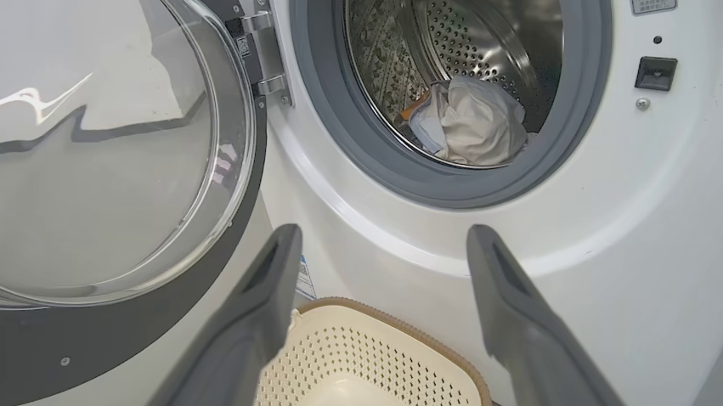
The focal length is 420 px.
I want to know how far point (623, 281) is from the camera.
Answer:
32.3cm.
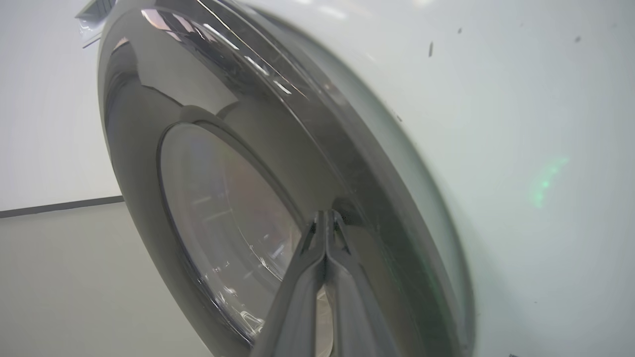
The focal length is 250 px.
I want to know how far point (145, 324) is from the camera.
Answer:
64.7cm.
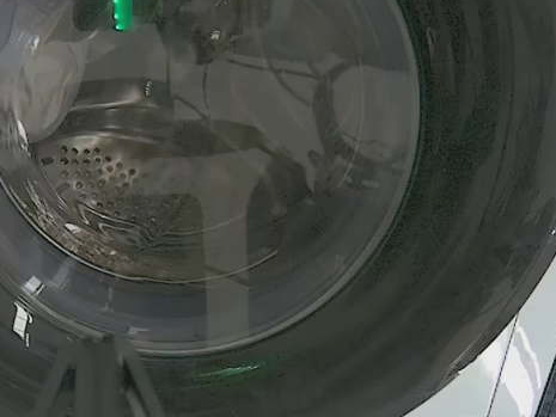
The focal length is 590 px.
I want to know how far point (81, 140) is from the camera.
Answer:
34.6cm.
